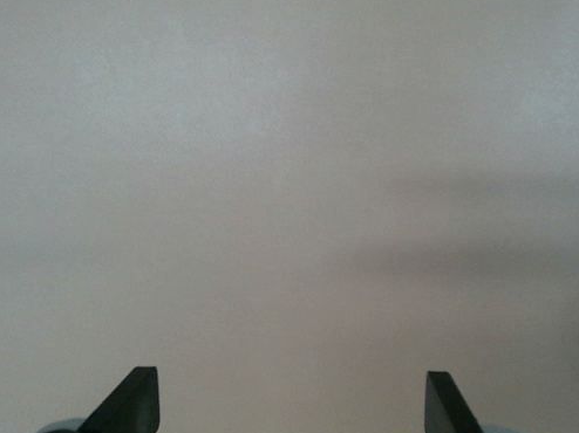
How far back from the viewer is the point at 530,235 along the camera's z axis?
1.789 ft

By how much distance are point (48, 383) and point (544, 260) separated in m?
0.683

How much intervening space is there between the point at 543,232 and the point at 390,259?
192 mm

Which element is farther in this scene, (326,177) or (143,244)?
(143,244)

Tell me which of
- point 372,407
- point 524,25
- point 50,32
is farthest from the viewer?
point 372,407

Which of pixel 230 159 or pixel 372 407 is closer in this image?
pixel 230 159

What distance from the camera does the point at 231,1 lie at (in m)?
0.530

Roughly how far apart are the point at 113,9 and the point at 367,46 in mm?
300

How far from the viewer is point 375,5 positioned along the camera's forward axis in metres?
0.515

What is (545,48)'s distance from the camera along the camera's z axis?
505 mm

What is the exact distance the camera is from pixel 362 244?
567mm

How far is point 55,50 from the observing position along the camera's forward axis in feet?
1.837

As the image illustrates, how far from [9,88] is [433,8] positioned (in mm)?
513

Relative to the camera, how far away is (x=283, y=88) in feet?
1.779

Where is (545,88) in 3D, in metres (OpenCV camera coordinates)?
(0.301, -0.151, 0.513)

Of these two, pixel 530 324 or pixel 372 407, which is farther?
pixel 372 407

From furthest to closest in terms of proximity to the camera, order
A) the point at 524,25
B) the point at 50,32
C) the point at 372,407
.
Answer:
the point at 372,407
the point at 50,32
the point at 524,25

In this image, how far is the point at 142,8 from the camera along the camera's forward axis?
1.776 ft

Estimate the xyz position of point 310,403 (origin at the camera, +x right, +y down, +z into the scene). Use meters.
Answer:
(0.028, 0.255, 0.613)

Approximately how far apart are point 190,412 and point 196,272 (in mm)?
204

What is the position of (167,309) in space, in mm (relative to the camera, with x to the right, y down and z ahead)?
(-160, 123, 608)

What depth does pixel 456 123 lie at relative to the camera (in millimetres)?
530

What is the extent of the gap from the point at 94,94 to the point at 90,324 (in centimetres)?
30.0
